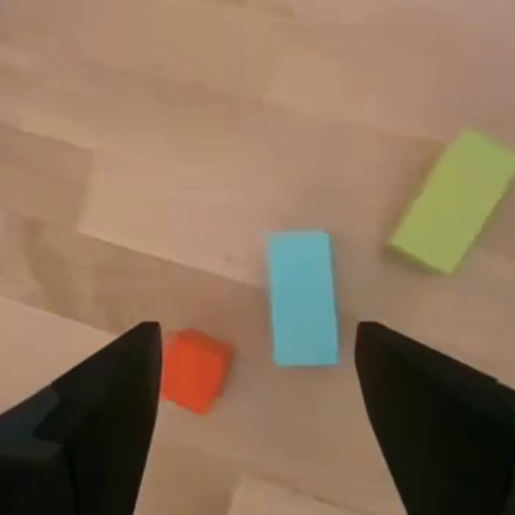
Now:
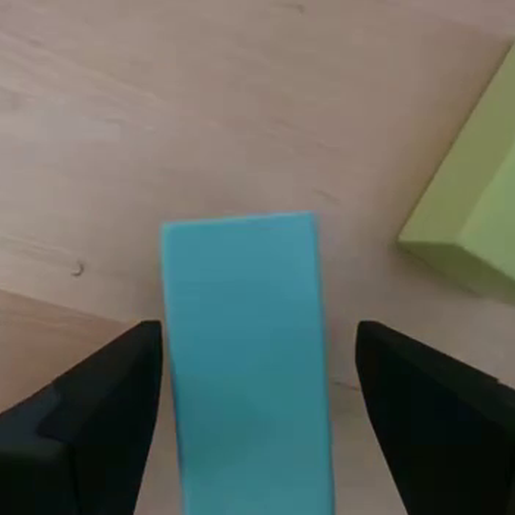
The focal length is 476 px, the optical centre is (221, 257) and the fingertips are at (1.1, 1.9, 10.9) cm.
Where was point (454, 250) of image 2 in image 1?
[397, 245]
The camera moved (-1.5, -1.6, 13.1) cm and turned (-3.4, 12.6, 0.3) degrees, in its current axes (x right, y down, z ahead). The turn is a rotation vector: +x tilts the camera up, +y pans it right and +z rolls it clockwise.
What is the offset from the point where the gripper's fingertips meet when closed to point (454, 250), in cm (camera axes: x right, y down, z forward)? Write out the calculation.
In image 1: (397, 245)
Lens distortion: small
Corrected for the turn = (397, 245) rotated by (3.4, -12.6, -0.3) degrees = (285, 217)
Disparity in x = 285 - 454 = -169 px
Pixels from centre = 285 - 221 = 64 px
Depth = (focal length * move right - pixels from centre * move ahead) / disparity = (476 * (-1.5) - 64 * 13.1) / (-169) = (-714 - 838.4) / (-169) = -1552.4 / (-169) = 9.2 cm
Right of the camera = (x - centre x) * depth / focal length = (454 - 221) * 9.2 / 476 = 4.5 cm
Down from the camera = (y - centre y) * depth / focal length = (250 - 257) * 9.2 / 476 = -0.1 cm
From the fingertips = (right, down, depth) - fingertips = (4.5, -0.1, 9.2) - (1.1, 1.9, 10.9) = (3.4, -2.0, -1.7) cm
Between the fingers? no
